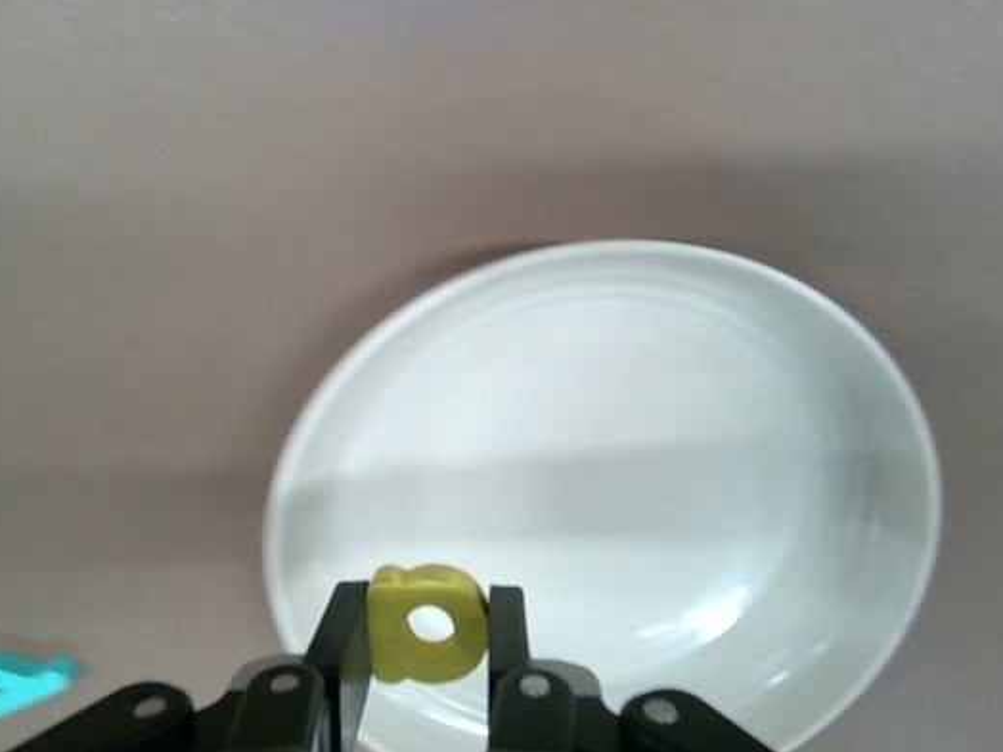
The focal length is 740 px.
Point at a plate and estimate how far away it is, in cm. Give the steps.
Position in the image: (644, 433)
Edges: (305, 407), (936, 540)
Span in the image = √((936 − 305)² + (540 − 407)²) = 645 px
Actual span ≈ 18.7 cm
Depth = focal length × actual span / span in the image = 740 × 18.7 / 645 = 21.5 cm
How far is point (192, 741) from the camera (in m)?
0.11
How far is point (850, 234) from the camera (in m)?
0.21
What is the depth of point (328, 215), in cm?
20.6
